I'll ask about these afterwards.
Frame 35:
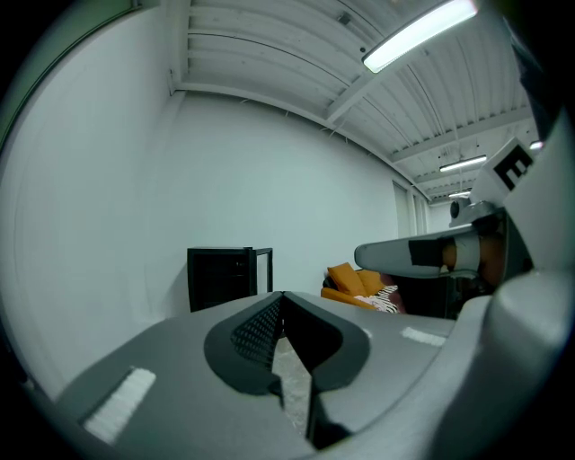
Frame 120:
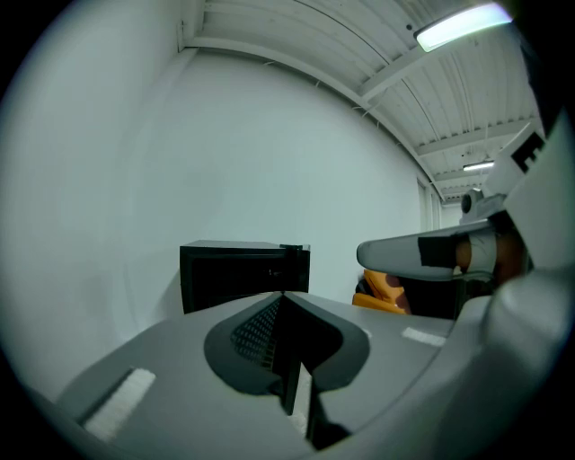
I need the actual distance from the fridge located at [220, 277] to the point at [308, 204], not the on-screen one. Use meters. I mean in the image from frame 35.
1.13

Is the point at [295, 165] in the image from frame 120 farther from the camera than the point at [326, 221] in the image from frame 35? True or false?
False

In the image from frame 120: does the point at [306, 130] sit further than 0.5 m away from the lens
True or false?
True

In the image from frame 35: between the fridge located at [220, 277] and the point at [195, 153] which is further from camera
point at [195, 153]

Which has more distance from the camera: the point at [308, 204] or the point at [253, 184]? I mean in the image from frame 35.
point at [308, 204]

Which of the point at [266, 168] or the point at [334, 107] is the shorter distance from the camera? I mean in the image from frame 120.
point at [266, 168]

